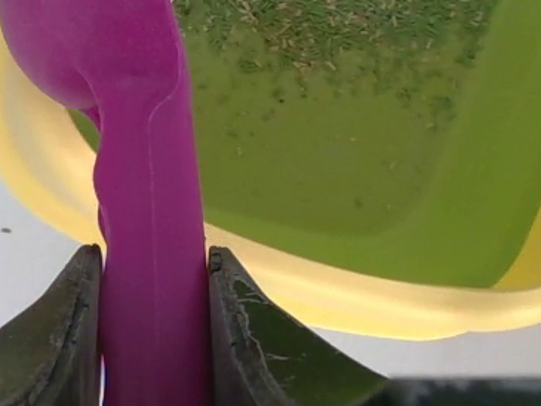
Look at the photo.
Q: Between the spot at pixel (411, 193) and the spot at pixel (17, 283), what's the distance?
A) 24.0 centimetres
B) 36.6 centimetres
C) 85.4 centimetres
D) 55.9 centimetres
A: A)
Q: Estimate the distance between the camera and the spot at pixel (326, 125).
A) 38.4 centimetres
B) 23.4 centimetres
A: A)
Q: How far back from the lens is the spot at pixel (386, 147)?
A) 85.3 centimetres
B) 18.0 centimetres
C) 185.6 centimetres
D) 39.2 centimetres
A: D)
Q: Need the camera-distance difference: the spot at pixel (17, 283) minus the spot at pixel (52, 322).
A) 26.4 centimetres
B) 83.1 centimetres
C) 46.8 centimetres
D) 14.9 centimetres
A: A)
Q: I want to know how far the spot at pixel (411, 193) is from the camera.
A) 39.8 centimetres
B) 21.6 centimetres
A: A)
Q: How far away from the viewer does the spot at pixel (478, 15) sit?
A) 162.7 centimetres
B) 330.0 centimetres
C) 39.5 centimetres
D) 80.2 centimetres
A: C)
